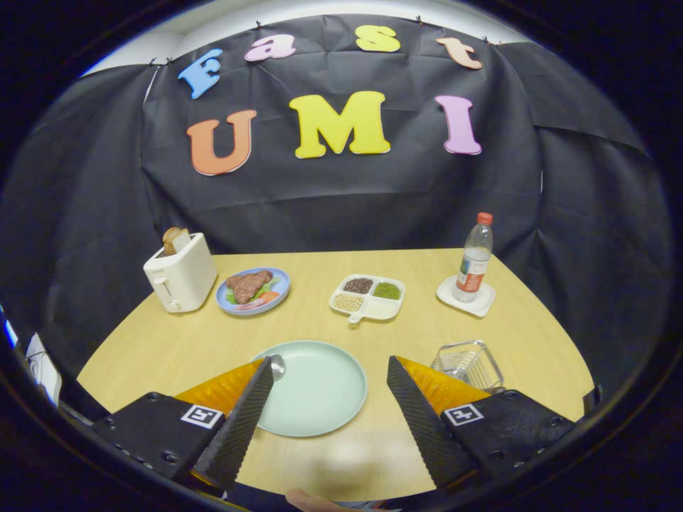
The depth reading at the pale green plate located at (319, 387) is 29.7 centimeters.
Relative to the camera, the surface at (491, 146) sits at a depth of 68.6 centimeters.
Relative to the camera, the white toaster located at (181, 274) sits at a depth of 43.2 centimeters.
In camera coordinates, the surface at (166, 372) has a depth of 28.5 centimeters.
